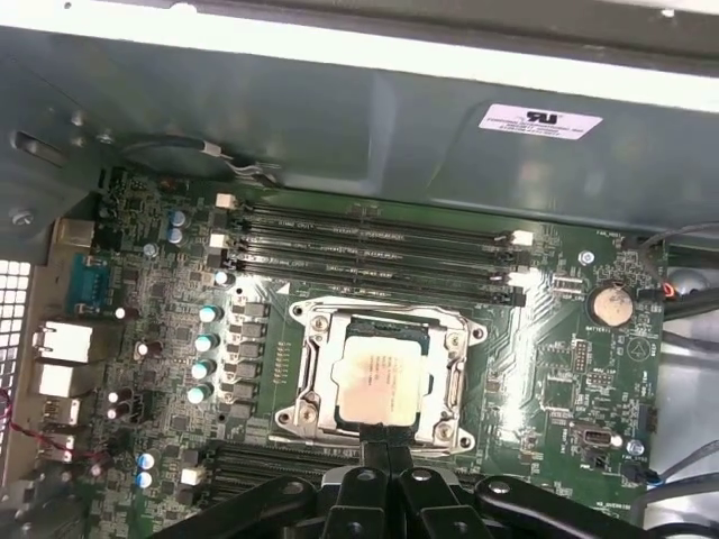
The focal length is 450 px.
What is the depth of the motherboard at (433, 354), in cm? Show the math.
Physical size ≈ 28.9 cm
Opposite edges: (117, 354), (658, 354)
Apparent size = 658 - 117 = 541 px
Depth = focal length * physical size / apparent size = 450 * 28.9 / 541 = 24.0 cm
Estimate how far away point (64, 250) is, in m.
0.22
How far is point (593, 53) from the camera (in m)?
0.09
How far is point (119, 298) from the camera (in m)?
0.24
